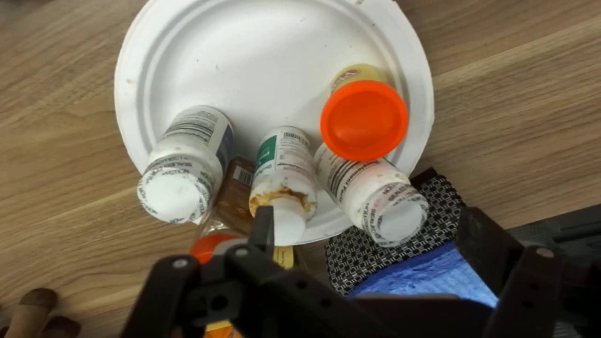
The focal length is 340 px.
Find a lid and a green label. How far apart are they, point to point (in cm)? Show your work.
Lid: at (364, 114), depth ≈ 20.3 cm
Green label: at (265, 155), depth ≈ 22.8 cm
Difference in the image plane ≈ 6.5 cm
Depth difference = 22.8 - 20.3 = 2.5 cm
Total distance = √(difference in the image plane² + depth difference²) = √(6.5² + 2.5²) = 7.0 cm
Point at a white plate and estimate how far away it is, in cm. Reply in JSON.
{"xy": [245, 57], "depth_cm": 23.4}
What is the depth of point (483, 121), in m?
0.267
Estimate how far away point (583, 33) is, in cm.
23.3
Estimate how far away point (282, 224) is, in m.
0.192
